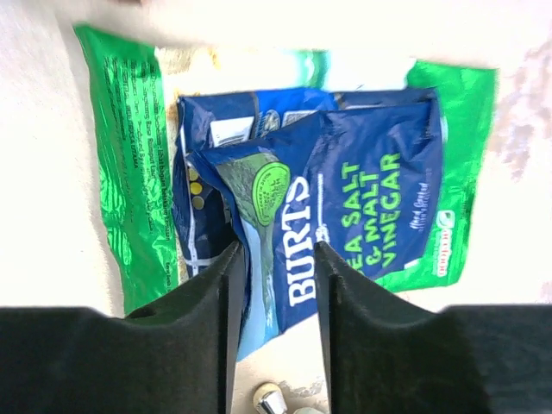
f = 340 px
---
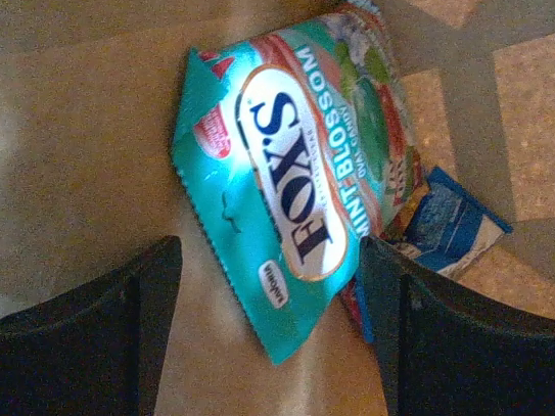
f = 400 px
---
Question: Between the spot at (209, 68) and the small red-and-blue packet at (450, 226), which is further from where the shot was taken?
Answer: small red-and-blue packet at (450, 226)

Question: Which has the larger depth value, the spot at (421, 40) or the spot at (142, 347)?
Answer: spot at (421, 40)

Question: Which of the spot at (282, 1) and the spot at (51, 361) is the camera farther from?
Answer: spot at (282, 1)

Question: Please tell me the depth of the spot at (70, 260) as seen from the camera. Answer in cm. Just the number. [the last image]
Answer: 12.5

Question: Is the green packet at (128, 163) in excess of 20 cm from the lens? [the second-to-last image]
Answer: no

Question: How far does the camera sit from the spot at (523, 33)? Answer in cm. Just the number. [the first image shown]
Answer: 26.9

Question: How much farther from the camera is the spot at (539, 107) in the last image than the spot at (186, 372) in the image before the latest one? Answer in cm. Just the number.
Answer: 17.2

